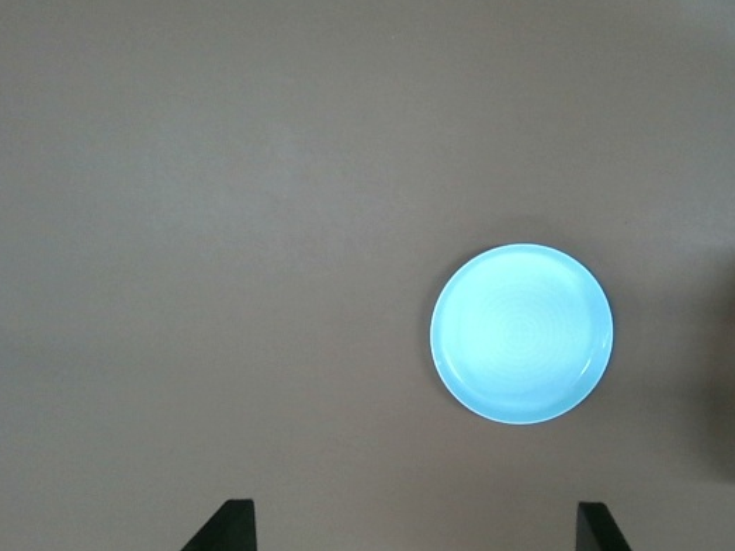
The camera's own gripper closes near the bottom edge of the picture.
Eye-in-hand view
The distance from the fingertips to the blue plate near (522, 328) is 41.7 cm.
